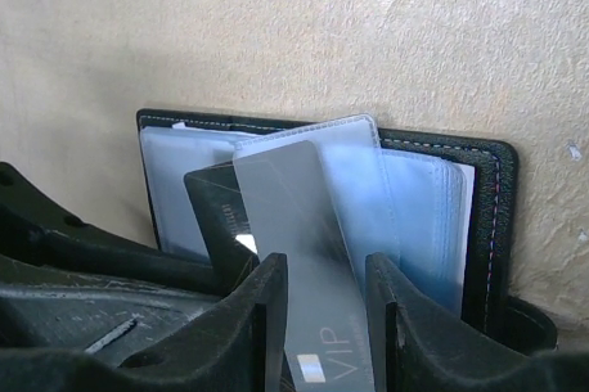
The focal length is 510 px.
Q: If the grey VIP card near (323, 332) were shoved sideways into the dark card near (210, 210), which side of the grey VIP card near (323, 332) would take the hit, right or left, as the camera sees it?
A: left
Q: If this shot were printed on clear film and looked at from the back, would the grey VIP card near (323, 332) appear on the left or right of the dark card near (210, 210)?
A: left
